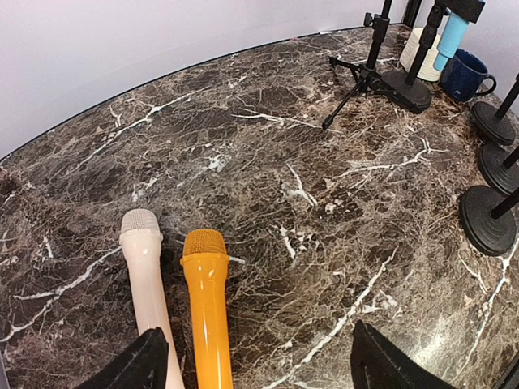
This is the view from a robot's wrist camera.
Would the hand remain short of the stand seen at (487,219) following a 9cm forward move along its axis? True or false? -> True.
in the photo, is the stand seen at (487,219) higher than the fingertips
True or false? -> True.
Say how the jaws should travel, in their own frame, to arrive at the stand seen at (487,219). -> 33.1cm right; 6.4cm down; 19.7cm forward.
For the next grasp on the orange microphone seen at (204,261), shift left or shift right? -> Left.
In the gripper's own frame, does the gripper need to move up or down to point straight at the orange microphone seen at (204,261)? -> Down.
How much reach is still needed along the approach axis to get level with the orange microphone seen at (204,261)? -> About 14.4cm.
